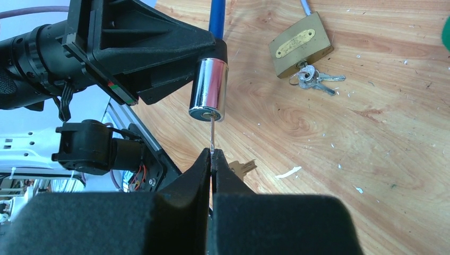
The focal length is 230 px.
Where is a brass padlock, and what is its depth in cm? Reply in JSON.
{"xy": [300, 46], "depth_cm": 25.5}
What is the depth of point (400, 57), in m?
0.201
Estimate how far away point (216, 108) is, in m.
0.151
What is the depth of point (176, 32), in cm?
17.0
